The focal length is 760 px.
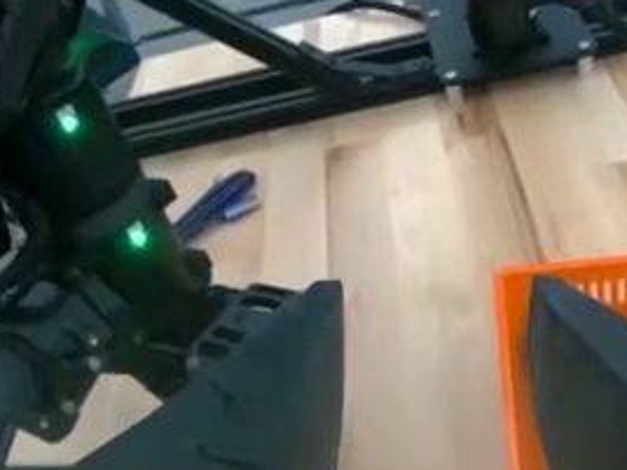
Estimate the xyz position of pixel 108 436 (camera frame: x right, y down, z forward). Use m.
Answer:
(-0.117, 0.115, 0.458)

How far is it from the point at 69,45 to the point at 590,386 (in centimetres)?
24.6

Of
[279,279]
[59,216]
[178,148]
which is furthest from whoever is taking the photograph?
[178,148]

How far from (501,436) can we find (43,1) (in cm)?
28.9

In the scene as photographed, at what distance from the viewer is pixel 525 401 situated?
35.0 cm

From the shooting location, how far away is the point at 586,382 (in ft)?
0.275

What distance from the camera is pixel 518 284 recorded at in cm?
38.1

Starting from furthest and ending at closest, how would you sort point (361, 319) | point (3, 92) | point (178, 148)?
point (178, 148) → point (361, 319) → point (3, 92)

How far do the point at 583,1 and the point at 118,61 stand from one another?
0.442 m

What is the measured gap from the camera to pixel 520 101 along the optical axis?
0.580 metres

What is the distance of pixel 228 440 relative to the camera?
0.063 metres

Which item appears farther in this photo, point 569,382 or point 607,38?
point 607,38

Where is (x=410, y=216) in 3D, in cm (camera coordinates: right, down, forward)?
(6.8, -1.3, 52.2)

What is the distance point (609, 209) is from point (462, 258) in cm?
10.0

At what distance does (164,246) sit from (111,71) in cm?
8.1

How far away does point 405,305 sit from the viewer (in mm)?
466

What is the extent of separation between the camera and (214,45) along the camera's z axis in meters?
0.778

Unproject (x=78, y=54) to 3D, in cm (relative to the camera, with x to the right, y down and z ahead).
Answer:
(-8.9, -6.9, 29.4)

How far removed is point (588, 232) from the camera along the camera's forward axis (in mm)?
466

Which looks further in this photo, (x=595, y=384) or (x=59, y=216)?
(x=59, y=216)

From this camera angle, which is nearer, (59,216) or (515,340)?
(59,216)

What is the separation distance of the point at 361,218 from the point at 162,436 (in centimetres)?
47.2

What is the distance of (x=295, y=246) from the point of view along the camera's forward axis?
532 millimetres
